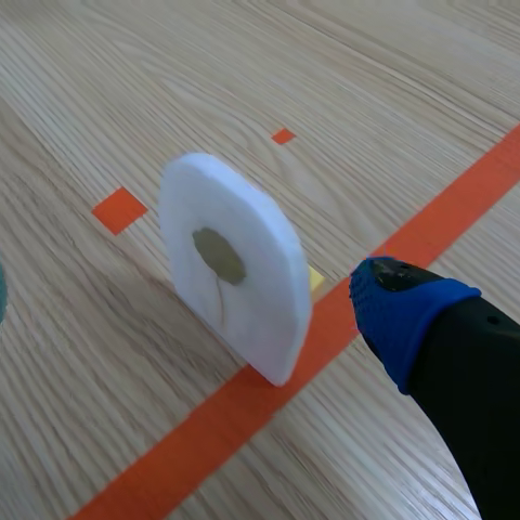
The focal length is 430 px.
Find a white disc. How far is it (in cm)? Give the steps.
Location: (259, 314)
Opposite edges: (161, 184), (306, 328)
Apparent span = √((306 − 161)² + (328 − 184)²) = 204 px
Actual span ≈ 5.6 cm
Distance = focal length × actual span ÷ apparent span = 430 × 5.6 ÷ 204 = 11.8 cm
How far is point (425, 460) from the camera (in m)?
0.138
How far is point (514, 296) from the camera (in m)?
0.166
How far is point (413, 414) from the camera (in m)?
0.145
